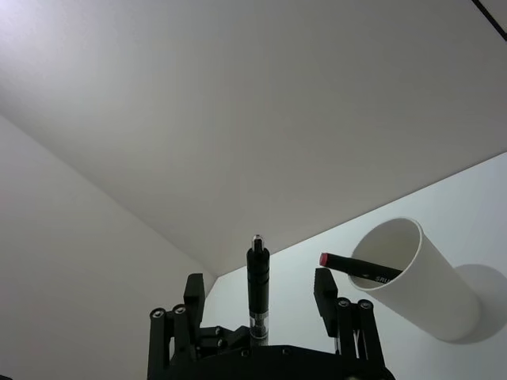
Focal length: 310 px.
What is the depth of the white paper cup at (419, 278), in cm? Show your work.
Actual size ≈ 7.2 cm
Endpoints: (398, 313), (438, 250)
Size in the image = sqrt((438 - 398)^2 + (313 - 250)^2) = 75 px
Depth = focal length * actual size / size in the image = 310 * 7.2 / 75 = 29.8 cm
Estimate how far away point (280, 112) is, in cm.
52.8
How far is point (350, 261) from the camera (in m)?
0.324
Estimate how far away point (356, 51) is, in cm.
41.2
